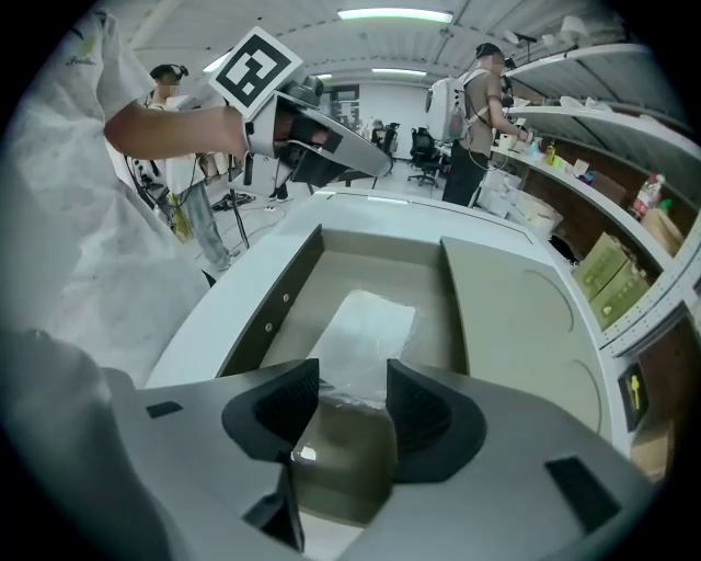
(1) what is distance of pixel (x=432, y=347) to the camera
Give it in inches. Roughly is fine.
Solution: Along the camera's viewing axis, pixel (x=432, y=347) is 5 in out.
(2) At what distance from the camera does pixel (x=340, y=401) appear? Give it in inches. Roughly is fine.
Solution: In camera coordinates, pixel (x=340, y=401) has a depth of 4 in.
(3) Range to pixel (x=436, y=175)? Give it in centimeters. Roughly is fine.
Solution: From the viewpoint of this photo, pixel (x=436, y=175) is 324 cm away.
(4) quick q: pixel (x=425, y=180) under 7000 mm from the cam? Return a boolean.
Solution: true
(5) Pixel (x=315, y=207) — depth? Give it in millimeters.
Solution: Measured from the camera, pixel (x=315, y=207) is 334 mm away.
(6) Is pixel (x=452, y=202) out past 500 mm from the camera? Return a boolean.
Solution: true
